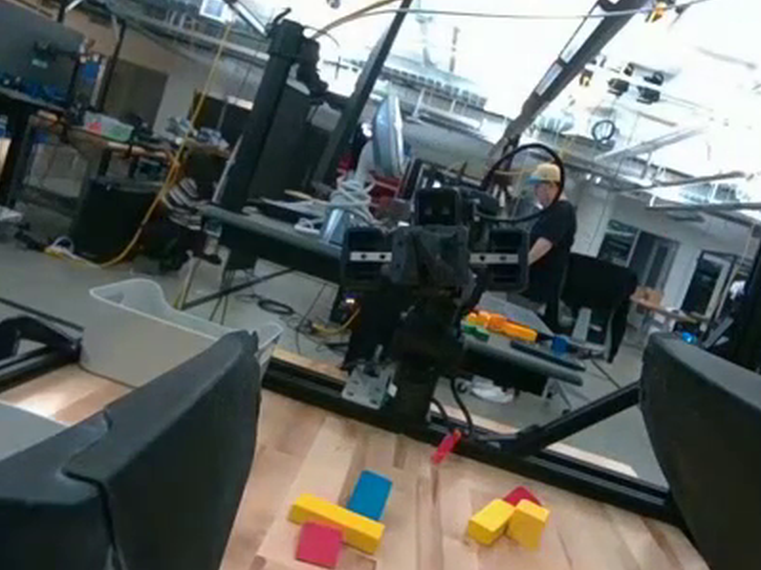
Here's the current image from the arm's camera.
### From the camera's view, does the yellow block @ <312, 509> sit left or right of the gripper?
left

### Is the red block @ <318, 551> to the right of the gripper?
nope

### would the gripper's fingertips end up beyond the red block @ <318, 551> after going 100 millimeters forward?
nope

